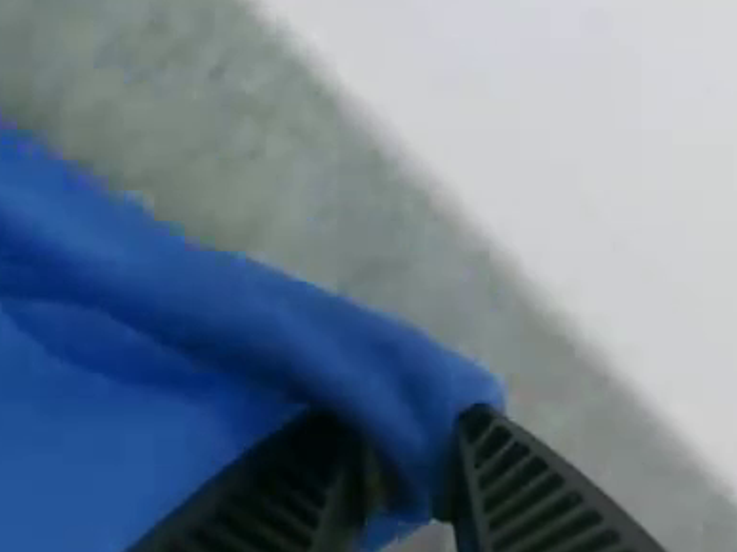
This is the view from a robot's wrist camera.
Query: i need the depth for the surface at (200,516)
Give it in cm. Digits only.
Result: 9.8
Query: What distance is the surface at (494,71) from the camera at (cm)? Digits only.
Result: 28.6
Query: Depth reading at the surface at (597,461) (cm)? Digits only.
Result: 32.7
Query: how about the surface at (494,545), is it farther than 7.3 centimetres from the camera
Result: yes
